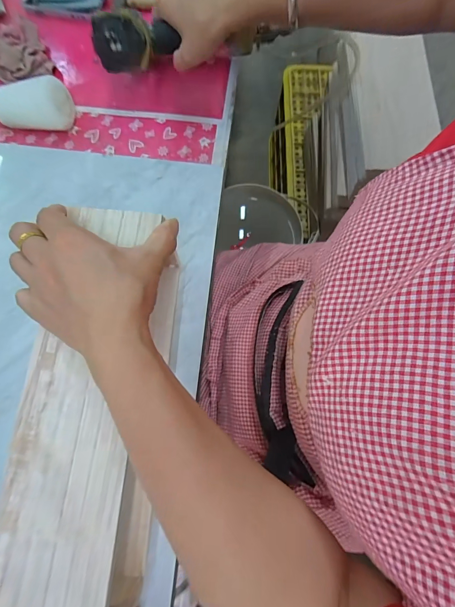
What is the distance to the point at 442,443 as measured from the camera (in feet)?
0.419

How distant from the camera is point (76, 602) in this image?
22.1 cm

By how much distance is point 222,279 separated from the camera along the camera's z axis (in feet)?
1.677

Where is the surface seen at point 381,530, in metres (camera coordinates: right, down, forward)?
(0.071, 0.104, 0.148)

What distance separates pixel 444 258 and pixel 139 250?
20.1 cm

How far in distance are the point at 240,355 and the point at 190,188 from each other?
235 mm

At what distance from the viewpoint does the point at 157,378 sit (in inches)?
7.92

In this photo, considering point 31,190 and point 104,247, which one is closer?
point 104,247

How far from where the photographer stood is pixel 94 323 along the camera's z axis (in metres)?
0.205

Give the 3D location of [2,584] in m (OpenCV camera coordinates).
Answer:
(-0.151, 0.188, 0.225)

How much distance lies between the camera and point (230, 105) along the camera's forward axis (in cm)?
47.2

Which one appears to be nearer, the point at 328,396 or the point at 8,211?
the point at 328,396

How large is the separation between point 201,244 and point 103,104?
283mm

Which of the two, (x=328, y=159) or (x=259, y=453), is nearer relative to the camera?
(x=259, y=453)

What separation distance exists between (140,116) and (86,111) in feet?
0.282

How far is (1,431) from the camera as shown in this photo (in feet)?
1.208

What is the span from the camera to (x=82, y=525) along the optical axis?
231 mm

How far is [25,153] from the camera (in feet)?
1.445

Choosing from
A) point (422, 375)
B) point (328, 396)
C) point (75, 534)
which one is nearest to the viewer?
point (422, 375)

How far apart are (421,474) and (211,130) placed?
479 mm

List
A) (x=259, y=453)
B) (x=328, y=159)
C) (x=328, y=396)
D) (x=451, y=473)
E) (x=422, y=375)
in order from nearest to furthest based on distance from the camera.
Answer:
1. (x=451, y=473)
2. (x=422, y=375)
3. (x=328, y=396)
4. (x=259, y=453)
5. (x=328, y=159)

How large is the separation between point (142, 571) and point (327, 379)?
306mm

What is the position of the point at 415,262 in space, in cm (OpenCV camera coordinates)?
(10.1, -2.3, 16.6)
